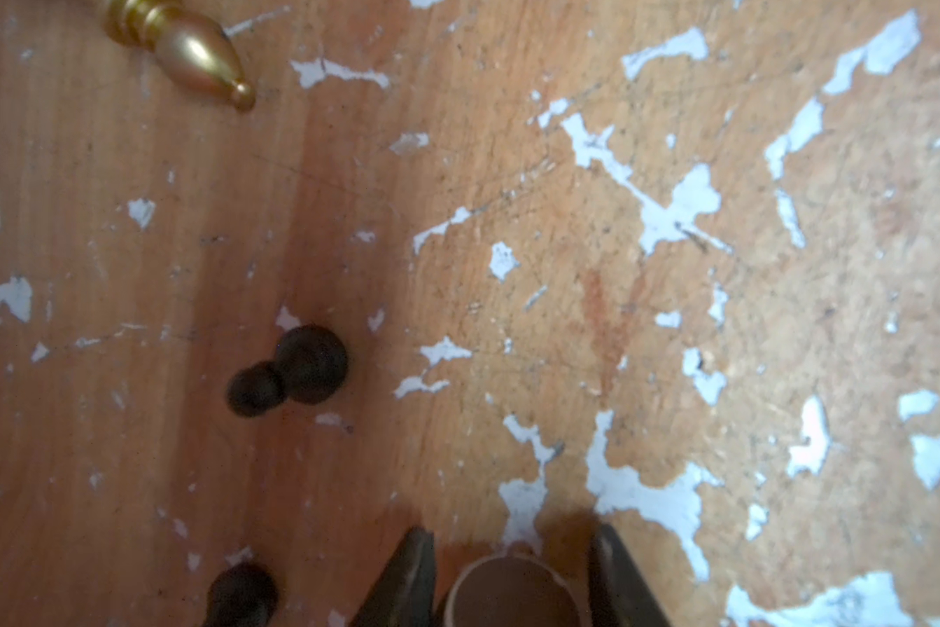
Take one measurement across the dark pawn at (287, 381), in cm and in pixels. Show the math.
Real size ~ 2.2 cm
Endpoints: (245, 416), (339, 339)
Size in the image = sqrt((339 - 245)**2 + (416 - 339)**2) = 122 px
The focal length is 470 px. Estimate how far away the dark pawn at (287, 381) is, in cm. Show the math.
Distance from the camera = focal length * real size / size in the image = 470 * 2.2 / 122 = 8.5 cm
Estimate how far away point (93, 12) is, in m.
0.105
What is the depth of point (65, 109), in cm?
10.8
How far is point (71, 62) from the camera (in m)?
0.107
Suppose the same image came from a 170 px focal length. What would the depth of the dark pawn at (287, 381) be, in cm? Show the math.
Distance from the camera = focal length * real size / size in the image = 170 * 2.2 / 122 = 3.1 cm
